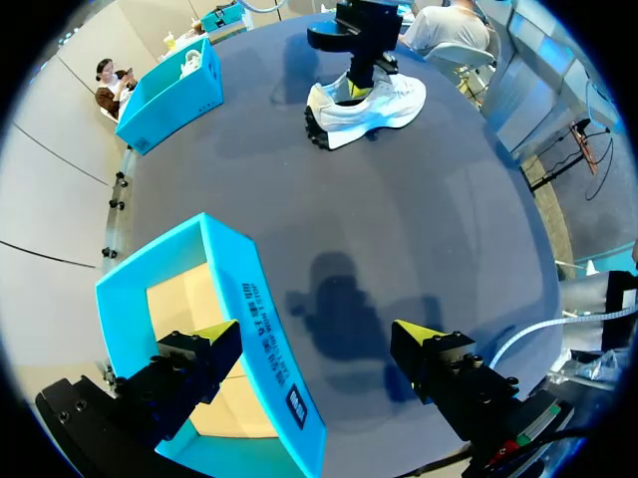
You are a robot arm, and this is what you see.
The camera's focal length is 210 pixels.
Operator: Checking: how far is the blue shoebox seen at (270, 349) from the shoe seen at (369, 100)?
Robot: 15.7 inches
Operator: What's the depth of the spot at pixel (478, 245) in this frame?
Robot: 12.0 inches
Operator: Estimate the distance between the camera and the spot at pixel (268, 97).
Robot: 16.4 inches
